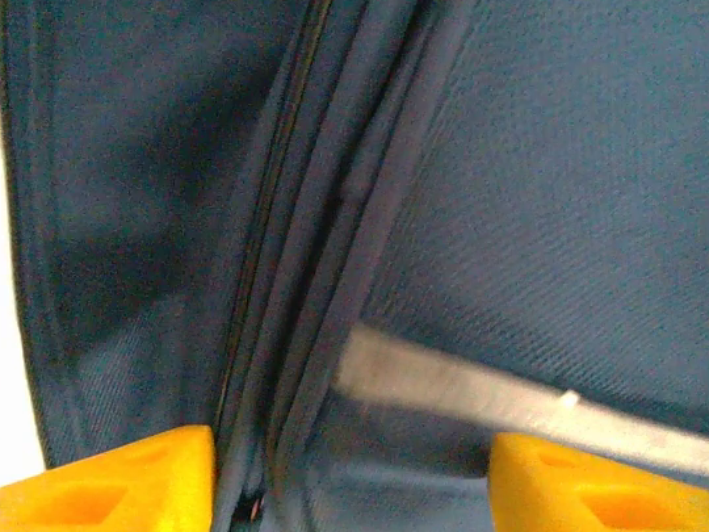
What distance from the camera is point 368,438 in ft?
0.324

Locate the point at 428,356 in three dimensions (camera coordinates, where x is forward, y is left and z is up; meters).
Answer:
(0.094, -0.013, -0.016)

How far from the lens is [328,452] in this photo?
10.0 cm

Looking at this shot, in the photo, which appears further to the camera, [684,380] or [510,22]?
[684,380]

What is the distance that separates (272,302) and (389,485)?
0.047m

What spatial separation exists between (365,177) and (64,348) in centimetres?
8.0

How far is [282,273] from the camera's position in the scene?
0.086 meters

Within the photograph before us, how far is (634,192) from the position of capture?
0.089m

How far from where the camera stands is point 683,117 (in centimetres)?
8.7

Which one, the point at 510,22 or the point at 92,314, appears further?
the point at 92,314

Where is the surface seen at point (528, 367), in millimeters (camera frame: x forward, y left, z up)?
(95, -32, -19)

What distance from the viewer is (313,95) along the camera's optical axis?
0.259 feet

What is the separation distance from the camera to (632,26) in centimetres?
7.8

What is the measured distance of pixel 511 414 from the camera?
98 mm

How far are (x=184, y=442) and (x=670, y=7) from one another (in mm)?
102

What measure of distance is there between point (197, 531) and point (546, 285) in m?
0.071

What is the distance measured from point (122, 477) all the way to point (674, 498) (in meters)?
0.075

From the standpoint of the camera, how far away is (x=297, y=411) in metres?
0.094

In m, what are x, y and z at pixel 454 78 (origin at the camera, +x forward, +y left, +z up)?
(0.075, -0.014, 0.027)
